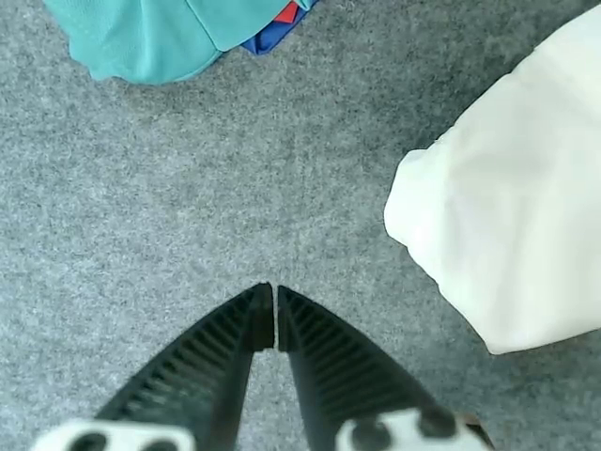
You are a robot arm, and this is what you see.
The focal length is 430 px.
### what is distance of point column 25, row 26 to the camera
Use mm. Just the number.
198

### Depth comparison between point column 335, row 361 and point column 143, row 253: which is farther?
point column 143, row 253

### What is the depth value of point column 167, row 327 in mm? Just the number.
247

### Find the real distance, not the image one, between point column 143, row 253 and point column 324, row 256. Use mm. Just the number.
99

